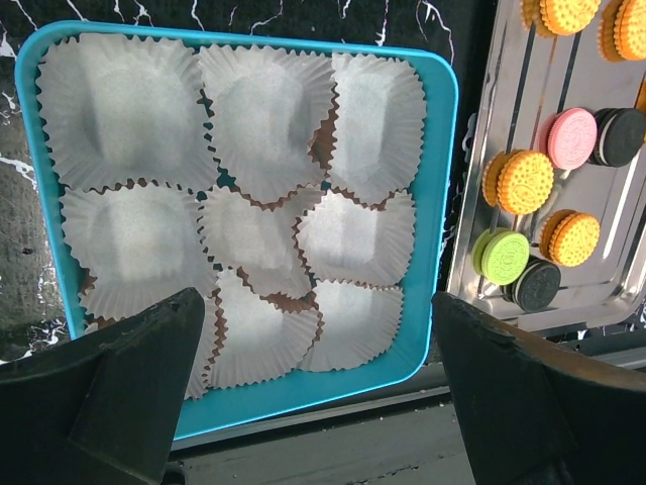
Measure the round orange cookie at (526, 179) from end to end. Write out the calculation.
True size: about 4.7 cm
Edge pixels: (510, 212), (540, 153)
Size in pixels = sqrt((540 - 510)^2 + (212 - 153)^2) = 66 px
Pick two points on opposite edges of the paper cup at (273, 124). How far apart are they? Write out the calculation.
True size: about 5.3 cm
Edge pixels: (213, 124), (320, 124)
Size in pixels = 320 - 213 = 107 px
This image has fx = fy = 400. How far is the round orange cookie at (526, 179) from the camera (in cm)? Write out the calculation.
Depth = focal length * true size / size in pixels = 400 * 4.7 / 66 = 28.5 cm
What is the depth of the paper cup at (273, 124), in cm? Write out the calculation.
Depth = focal length * true size / size in pixels = 400 * 5.3 / 107 = 19.8 cm
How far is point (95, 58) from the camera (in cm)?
17.1
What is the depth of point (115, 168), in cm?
18.5
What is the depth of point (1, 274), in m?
0.194
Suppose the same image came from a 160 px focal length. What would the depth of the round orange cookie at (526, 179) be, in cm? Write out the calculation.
Depth = focal length * true size / size in pixels = 160 * 4.7 / 66 = 11.4 cm
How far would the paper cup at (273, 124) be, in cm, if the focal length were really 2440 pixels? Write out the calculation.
Depth = focal length * true size / size in pixels = 2440 * 5.3 / 107 = 120.9 cm
